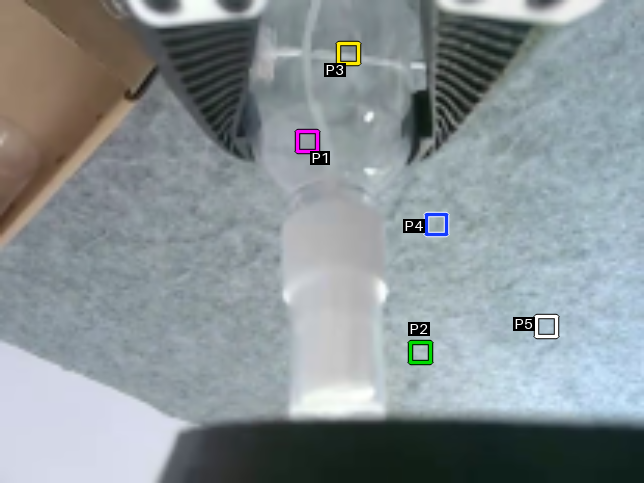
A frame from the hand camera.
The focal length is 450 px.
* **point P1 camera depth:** 0.12 meters
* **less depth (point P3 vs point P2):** Point P3
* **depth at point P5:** 0.36 meters
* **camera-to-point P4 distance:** 0.29 meters
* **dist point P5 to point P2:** 0.10 meters
